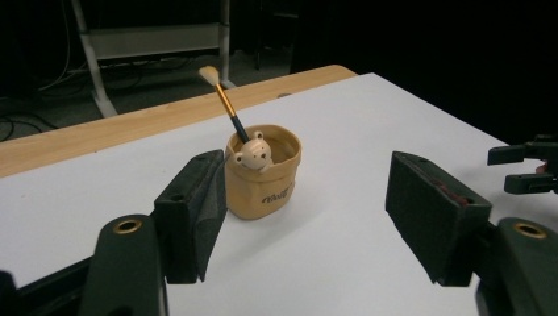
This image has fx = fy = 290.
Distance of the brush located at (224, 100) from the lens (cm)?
Estimated at 28.8 cm.
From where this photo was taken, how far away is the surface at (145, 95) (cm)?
Approximately 169.4 cm.
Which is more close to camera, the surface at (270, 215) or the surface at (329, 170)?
The surface at (270, 215), I think.
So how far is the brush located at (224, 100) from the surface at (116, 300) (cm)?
They're about 25.6 cm apart.
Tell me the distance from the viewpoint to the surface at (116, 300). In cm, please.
It's about 4.8 cm away.
